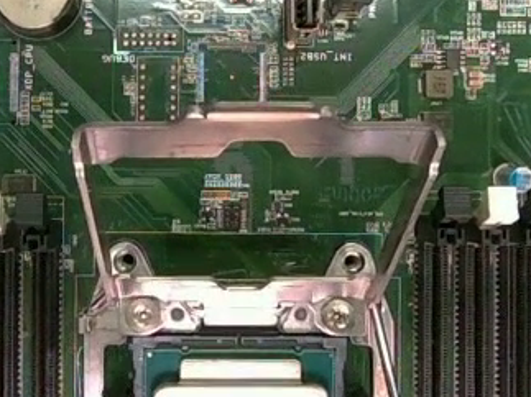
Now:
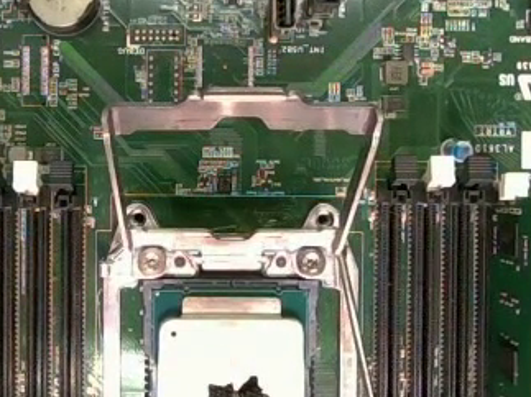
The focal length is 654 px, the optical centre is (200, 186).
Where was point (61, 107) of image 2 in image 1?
[34, 126]
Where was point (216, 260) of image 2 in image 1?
[222, 312]
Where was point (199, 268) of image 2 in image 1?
[201, 322]
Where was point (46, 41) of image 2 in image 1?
[17, 47]
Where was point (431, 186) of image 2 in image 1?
[488, 223]
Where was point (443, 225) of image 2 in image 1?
[496, 268]
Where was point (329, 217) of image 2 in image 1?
[359, 259]
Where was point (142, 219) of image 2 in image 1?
[131, 261]
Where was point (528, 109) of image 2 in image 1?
out of view
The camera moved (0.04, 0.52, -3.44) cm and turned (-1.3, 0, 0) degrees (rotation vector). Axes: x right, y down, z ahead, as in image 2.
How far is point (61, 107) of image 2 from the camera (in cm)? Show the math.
Match in image 1: (34, 126)
Lens distortion: small
Without the rotation = (34, 126) rotated by (1.3, 0, 0) degrees = (34, 111)
Parallax in x = 34 − 61 = -27 px
Pixels from centre = 34 − 200 = -166 px
Depth = (focal length × move right − pixels from centre × move ahead) / parallax = (654 × 0.04 − (-166) × (-3.44)) / (-27) = (26.16 − 571.04) / (-27) = -544.88 / (-27) = 20.2 cm
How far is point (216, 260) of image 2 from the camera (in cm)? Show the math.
Match in image 1: (222, 312)
Lens distortion: small
Without the rotation = (222, 312) rotated by (1.3, 0, 0) degrees = (222, 297)
Parallax in y = 297 − 260 = 37 px
Pixels from centre = 297 − 186 = 111 px
Depth = (focal length × move down − pixels from centre × move ahead) / parallax = (654 × 0.52 − 111 × (-3.44)) / 37 = (340.08 − (-381.84)) / 37 = 721.92 / 37 = 19.5 cm
